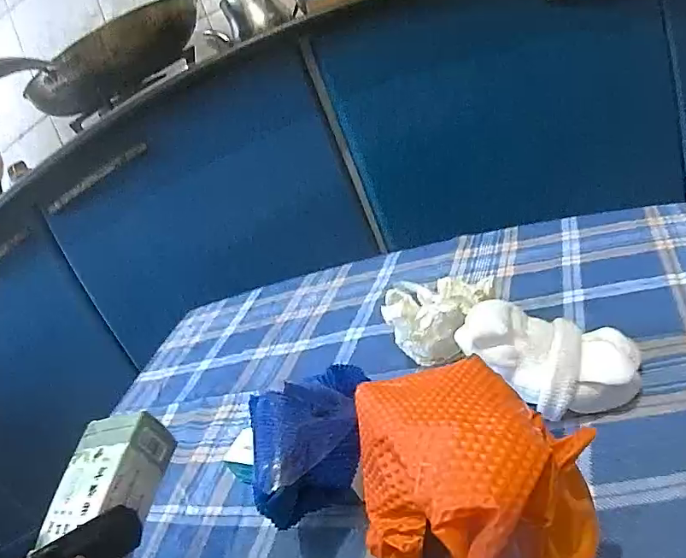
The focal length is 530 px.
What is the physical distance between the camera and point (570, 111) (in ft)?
2.034

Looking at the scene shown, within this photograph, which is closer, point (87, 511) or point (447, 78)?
point (87, 511)

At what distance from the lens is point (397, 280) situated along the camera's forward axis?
0.419 meters

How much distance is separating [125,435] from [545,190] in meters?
0.607

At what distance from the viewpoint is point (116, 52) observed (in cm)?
69.7

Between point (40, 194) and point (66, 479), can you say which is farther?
point (40, 194)

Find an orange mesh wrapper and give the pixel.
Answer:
(466,465)

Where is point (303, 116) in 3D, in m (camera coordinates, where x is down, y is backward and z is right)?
(-0.193, -0.606, -0.053)

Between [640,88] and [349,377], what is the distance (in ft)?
2.036

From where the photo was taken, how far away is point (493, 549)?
9.0cm

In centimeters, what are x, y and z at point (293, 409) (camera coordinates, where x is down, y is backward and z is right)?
(5.5, -22.0, -2.2)

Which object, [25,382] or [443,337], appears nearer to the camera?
[443,337]

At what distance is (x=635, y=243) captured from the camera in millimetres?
327

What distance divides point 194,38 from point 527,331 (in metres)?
1.036

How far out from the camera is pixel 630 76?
23.72 inches

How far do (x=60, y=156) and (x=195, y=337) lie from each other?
1.004ft

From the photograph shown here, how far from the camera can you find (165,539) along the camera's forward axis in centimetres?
27.1

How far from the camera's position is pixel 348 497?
0.233 m
